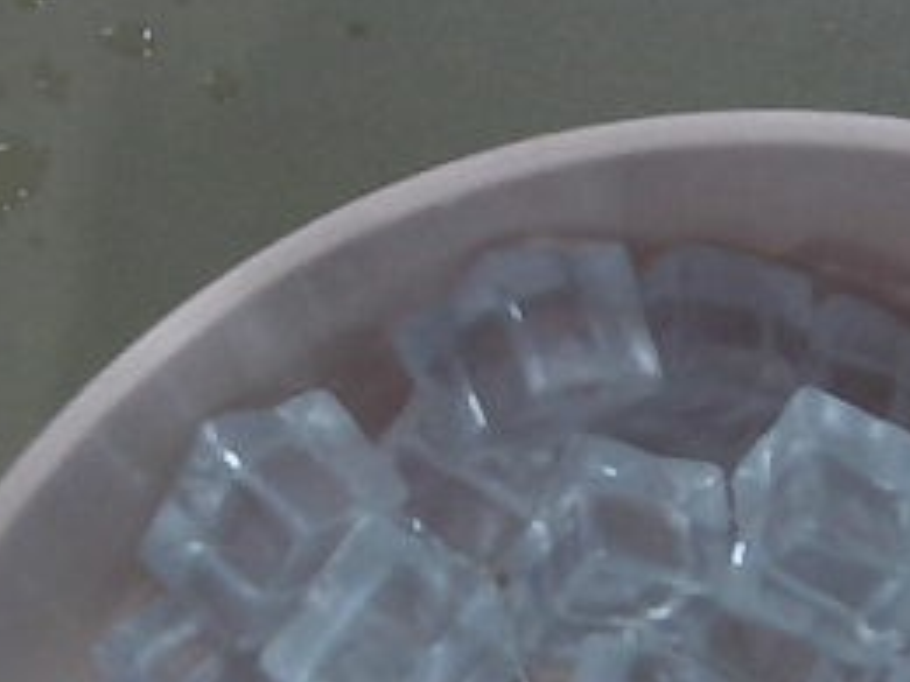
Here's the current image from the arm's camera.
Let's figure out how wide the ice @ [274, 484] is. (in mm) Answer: about 30 millimeters
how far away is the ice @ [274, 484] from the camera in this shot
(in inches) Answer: about 8 inches
